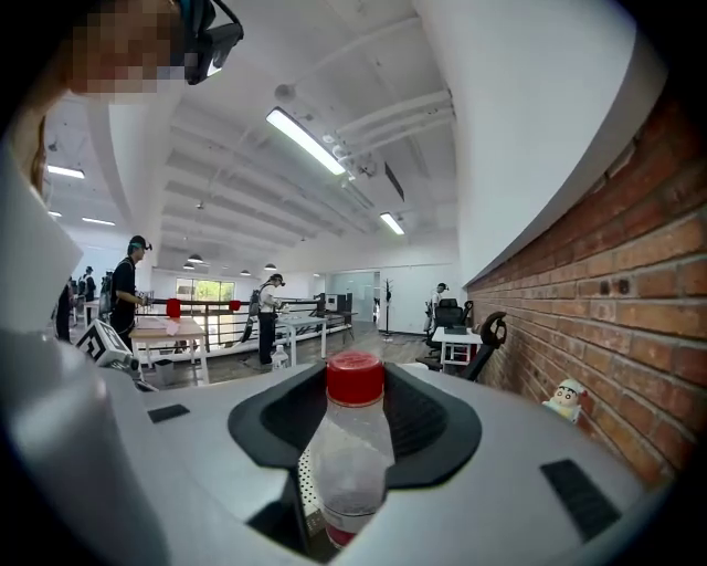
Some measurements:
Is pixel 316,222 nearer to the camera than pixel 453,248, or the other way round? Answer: pixel 453,248
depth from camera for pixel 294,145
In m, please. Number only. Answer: 2.09
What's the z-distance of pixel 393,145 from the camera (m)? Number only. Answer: 1.94
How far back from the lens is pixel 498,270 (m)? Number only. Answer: 1.17
